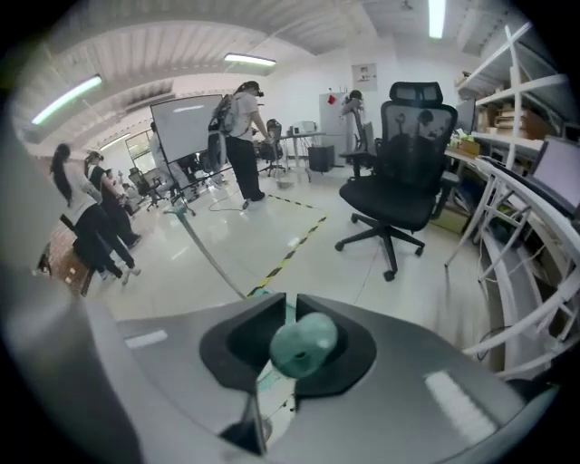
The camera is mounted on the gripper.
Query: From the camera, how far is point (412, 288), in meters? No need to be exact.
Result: 0.7 metres
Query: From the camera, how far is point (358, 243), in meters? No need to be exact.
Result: 1.0 metres
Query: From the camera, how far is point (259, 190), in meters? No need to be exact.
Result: 1.9 metres
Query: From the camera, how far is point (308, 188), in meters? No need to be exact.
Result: 2.0 metres
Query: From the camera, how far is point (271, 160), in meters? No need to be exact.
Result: 2.8 metres
